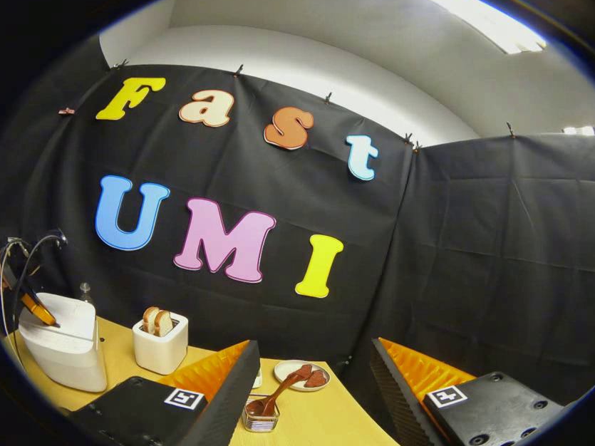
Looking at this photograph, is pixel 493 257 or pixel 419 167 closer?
pixel 493 257

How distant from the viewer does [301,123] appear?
1.048 m

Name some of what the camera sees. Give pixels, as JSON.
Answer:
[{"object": "spoon", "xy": [278, 395]}]

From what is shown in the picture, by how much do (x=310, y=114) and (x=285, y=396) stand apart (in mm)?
1367

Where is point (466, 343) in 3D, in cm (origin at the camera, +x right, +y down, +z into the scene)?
(66.8, 53.3, 60.4)

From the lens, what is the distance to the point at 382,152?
1.217m

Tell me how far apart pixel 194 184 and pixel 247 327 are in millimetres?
706

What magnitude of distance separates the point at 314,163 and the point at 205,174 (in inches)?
19.47

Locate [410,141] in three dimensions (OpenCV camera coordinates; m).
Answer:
(0.744, -0.644, 1.334)

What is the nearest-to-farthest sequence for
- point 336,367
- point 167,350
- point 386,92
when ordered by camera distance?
1. point 167,350
2. point 336,367
3. point 386,92

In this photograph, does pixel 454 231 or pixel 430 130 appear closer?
pixel 454 231

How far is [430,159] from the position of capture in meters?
1.196

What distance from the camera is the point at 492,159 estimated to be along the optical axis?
0.825 metres

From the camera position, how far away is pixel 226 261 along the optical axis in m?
0.878

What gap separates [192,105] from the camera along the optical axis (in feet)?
2.722

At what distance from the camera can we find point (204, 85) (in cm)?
84.5

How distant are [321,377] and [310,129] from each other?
1.220 m

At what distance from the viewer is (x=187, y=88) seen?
0.804m
